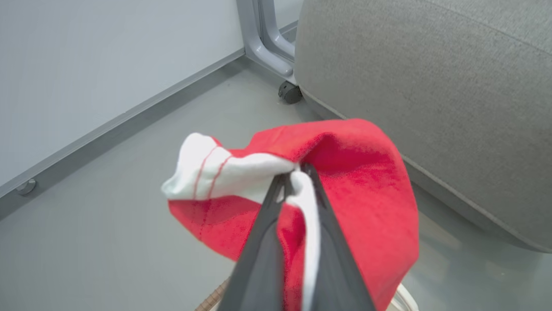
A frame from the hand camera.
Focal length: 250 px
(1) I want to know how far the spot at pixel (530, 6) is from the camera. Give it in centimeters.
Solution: 23.8 cm
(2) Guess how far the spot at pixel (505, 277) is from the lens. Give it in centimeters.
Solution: 37.5 cm
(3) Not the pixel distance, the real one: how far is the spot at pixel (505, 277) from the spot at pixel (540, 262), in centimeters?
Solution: 7.5 cm
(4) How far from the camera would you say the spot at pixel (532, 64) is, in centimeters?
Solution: 22.9 cm
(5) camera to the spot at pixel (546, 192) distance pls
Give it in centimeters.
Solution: 25.6 cm
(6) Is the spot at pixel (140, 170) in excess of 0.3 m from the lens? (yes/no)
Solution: Yes
